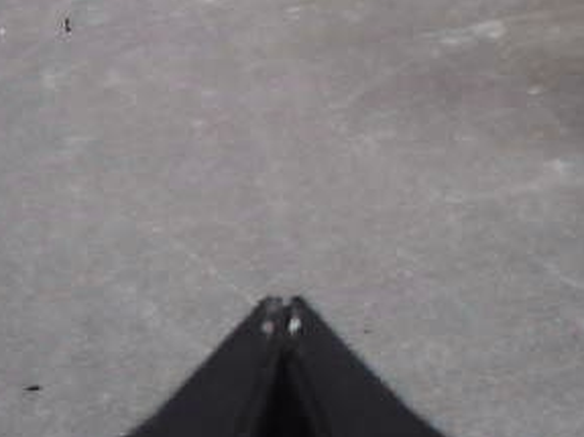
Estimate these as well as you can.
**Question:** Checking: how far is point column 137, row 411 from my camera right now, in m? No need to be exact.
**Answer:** 0.27 m

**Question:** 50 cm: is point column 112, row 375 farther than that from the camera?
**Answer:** No

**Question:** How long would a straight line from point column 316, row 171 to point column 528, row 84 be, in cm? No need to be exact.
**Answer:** 10 cm

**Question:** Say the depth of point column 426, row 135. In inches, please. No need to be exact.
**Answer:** 14 in

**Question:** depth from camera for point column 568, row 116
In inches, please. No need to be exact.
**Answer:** 14 in

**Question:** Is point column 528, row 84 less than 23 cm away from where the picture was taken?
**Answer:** No

